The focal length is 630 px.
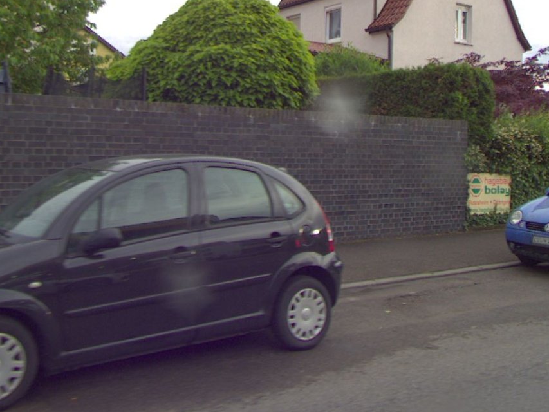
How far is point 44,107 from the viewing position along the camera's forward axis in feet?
23.6

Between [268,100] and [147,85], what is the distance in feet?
6.56

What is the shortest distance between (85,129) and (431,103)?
22.9ft

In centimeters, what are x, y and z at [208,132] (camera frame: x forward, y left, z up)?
(862, 91, 97)

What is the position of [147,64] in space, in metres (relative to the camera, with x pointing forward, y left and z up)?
(10.16, 2.09, 2.24)

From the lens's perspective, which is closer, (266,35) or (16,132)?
(16,132)

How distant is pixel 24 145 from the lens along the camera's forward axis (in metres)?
7.11

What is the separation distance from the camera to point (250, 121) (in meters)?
9.06

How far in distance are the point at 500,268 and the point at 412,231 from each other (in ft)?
6.96

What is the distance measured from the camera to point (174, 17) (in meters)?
10.6

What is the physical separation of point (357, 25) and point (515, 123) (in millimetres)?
11857

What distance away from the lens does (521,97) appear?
15806 millimetres

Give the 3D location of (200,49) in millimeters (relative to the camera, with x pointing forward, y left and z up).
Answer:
(9770, 1168, 2369)

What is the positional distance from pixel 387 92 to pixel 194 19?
448 centimetres

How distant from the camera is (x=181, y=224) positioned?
4.58 m

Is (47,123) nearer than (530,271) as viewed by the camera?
Yes

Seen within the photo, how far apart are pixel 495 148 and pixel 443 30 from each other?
12496 mm

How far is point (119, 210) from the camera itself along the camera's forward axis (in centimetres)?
574

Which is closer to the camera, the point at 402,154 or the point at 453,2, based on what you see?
the point at 402,154

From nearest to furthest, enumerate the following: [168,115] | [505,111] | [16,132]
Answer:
[16,132], [168,115], [505,111]

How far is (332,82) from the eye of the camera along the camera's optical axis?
13.9 metres

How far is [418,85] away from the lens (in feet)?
40.4

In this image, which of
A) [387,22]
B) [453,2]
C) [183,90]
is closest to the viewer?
[183,90]
